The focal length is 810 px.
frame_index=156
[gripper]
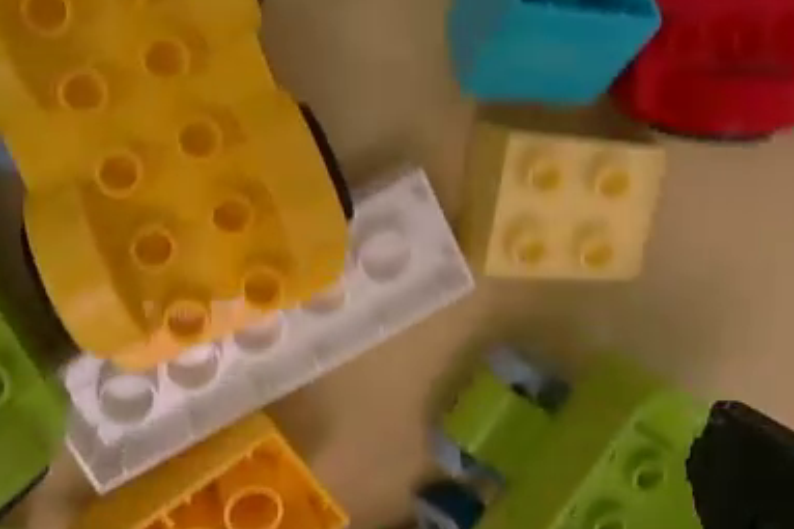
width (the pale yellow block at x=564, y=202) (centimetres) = 4.4
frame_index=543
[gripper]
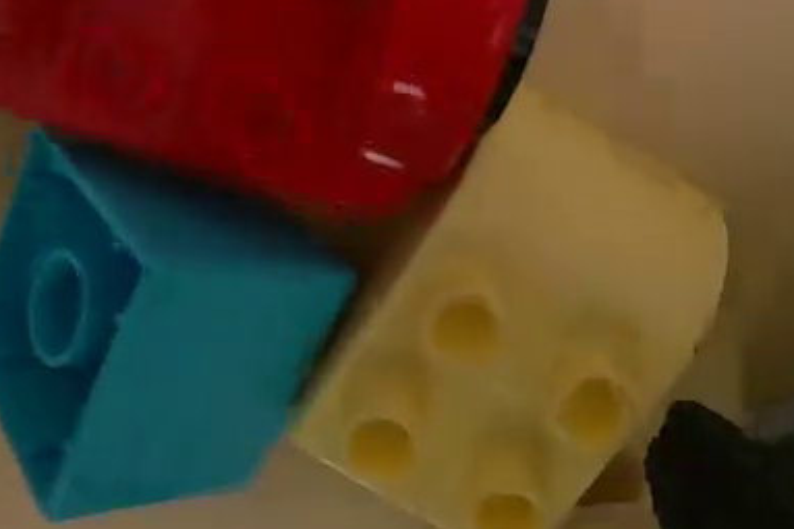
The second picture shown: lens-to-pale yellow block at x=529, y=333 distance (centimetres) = 9.0
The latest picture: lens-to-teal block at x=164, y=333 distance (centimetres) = 8.4
